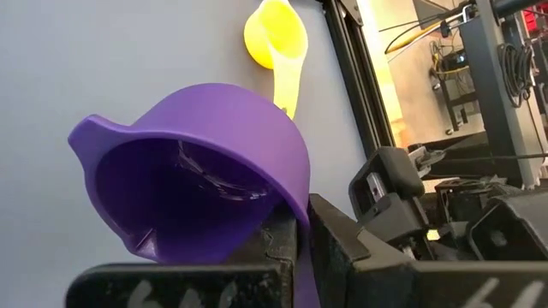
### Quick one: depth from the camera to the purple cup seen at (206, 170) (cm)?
14 cm, roughly.

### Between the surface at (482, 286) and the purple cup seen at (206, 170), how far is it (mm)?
approx 118 mm

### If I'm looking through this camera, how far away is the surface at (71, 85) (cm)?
It's about 20 cm away.

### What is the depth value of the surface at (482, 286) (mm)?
About 36 mm from the camera.

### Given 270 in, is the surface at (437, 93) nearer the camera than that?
Yes.

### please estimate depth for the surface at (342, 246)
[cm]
6 cm or so.

